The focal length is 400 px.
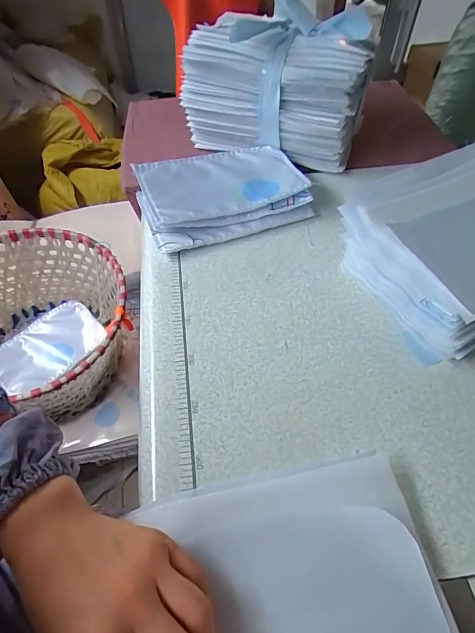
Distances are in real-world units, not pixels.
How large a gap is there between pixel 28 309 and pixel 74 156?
2.541 ft

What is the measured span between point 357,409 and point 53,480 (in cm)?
25.8

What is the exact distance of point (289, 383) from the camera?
0.380 meters

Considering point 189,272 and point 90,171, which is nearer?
point 189,272

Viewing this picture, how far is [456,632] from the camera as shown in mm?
270

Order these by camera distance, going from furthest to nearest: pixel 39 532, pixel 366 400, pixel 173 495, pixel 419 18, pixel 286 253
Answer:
pixel 419 18, pixel 286 253, pixel 366 400, pixel 173 495, pixel 39 532

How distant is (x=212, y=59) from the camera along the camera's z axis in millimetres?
511

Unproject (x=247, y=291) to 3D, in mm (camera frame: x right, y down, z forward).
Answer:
(12, -29, 449)

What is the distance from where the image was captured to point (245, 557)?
289 millimetres

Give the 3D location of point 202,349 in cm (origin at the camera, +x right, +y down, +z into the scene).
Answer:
(-3.6, 3.3, 40.4)

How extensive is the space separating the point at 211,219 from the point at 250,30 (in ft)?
0.759

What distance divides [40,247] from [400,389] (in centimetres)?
81.6

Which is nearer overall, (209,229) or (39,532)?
(39,532)

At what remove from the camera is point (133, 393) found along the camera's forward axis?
87.1 cm

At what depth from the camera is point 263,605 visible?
0.275 m

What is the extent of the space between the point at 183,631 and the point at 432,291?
32.6 cm

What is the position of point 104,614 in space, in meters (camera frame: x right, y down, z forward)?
(-0.075, 0.167, 0.225)

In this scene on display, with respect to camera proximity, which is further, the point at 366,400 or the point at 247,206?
the point at 247,206

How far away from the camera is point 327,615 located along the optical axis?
0.884ft

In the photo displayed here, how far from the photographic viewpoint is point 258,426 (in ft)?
1.168

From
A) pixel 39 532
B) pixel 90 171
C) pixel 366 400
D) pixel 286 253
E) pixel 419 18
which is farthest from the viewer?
pixel 419 18

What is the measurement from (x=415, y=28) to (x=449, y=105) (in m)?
0.784

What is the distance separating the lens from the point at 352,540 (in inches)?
11.43
